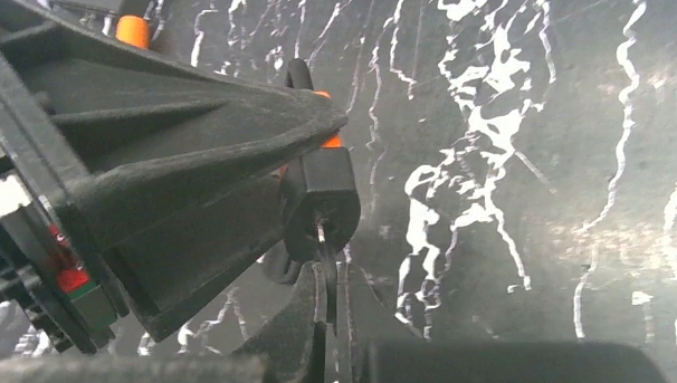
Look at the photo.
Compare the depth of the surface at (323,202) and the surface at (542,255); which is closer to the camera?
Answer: the surface at (323,202)
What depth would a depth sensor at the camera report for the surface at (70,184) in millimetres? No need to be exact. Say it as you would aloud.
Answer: ninety-five millimetres
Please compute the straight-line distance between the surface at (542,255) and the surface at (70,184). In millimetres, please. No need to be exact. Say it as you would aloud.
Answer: two hundred thirteen millimetres
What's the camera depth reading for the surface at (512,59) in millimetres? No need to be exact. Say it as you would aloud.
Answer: two hundred seventy-one millimetres
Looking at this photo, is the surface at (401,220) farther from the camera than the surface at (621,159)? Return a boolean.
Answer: true
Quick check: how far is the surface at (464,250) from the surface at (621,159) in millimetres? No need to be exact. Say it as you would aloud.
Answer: eighty-eight millimetres
